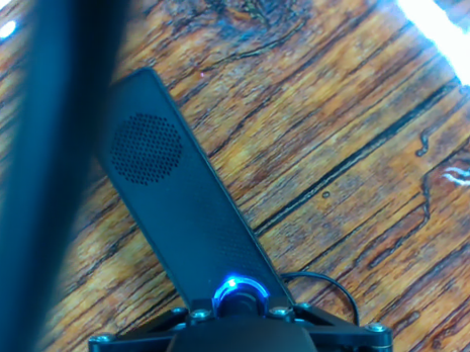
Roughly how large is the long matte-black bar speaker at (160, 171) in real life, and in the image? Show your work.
Physical span ≈ 13.8 cm
Edges: (111, 90), (226, 279)
Span in the image = √((226 − 111)² + (279 − 90)²) = 221 px
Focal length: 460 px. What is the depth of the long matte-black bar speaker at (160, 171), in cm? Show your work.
Distance from the camera = focal length × physical span / span in the image = 460 × 13.8 / 221 = 28.7 cm
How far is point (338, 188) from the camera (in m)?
0.349
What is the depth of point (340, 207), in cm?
34.9
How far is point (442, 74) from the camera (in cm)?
35.3
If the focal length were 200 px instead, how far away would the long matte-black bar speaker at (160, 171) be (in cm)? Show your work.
Distance from the camera = focal length × physical span / span in the image = 200 × 13.8 / 221 = 12.5 cm
